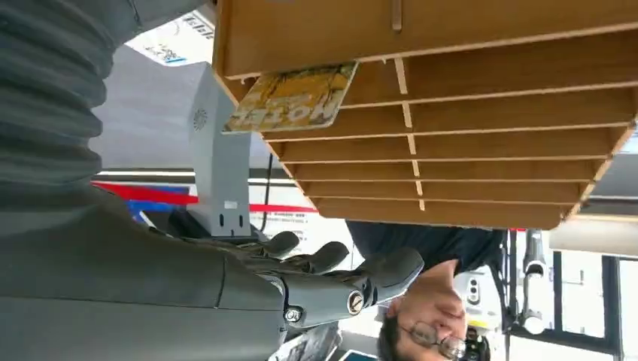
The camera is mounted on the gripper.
3D distance between point (539, 272) and point (542, 222): 73 inches
camera-to-point (460, 238) distance: 34 inches
point (539, 272) vs point (542, 222) depth delta: 58 inches
distance from camera to point (338, 162): 9 inches
more distant of point (416, 162) / point (542, 22): Point (416, 162)
distance camera to point (561, 75): 5 inches
